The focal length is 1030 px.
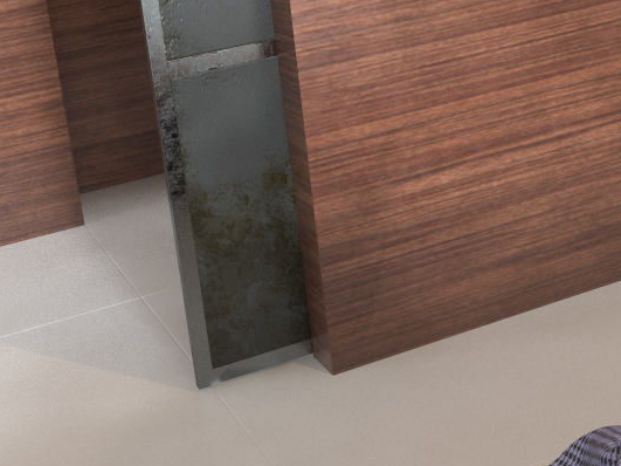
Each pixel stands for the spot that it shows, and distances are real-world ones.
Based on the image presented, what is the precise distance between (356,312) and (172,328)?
52cm

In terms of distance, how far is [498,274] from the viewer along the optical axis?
237cm

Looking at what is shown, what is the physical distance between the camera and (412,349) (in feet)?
7.65

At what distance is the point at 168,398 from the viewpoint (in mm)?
2230

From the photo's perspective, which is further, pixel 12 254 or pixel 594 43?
pixel 12 254

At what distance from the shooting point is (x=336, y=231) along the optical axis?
84.8 inches

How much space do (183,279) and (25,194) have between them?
1.15 m

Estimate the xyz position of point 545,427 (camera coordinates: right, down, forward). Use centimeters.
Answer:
(43, 35, 203)

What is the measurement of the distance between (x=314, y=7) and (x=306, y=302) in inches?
26.1

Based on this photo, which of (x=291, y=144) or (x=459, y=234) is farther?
(x=459, y=234)

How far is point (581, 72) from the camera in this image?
2.31m

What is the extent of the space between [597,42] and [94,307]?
138 cm

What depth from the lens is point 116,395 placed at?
2262 millimetres

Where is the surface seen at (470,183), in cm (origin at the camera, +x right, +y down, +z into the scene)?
(34, -11, 227)

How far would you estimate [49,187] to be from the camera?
3122mm

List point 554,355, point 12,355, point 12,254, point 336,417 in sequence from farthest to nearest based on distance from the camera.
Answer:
point 12,254 > point 12,355 > point 554,355 > point 336,417

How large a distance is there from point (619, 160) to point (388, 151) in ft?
1.98

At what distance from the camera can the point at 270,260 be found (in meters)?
2.22

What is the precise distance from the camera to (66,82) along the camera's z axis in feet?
11.0

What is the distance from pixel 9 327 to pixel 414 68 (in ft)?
4.03

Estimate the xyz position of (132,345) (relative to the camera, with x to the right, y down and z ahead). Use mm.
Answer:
(-418, 264, 2459)

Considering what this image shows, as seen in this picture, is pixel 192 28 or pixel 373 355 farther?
pixel 373 355

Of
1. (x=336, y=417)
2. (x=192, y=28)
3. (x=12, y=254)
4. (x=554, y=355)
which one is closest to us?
(x=192, y=28)
